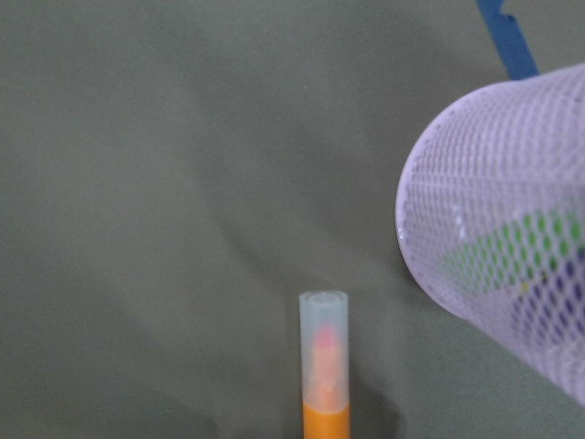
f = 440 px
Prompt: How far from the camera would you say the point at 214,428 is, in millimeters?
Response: Approx. 150 mm.

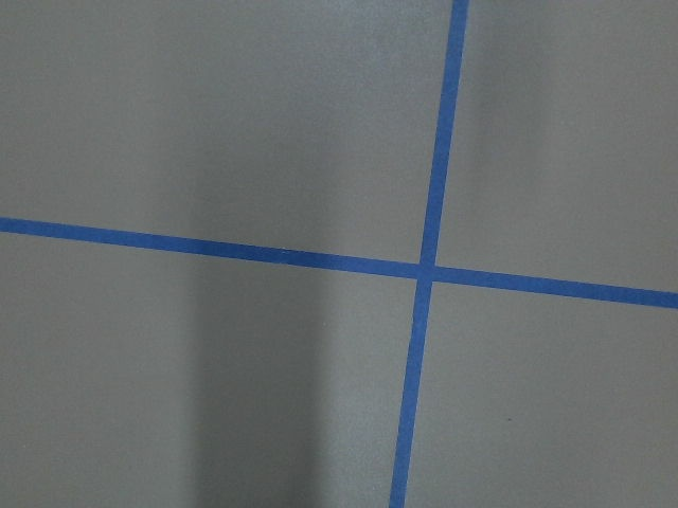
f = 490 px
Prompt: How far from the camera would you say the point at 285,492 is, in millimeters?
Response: Approx. 338 mm.

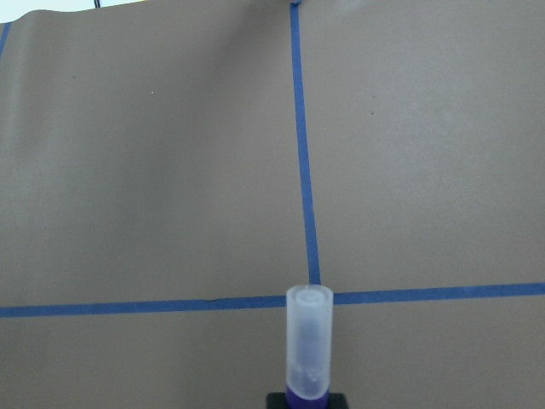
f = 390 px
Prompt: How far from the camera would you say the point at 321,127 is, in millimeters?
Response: Approx. 408 mm.

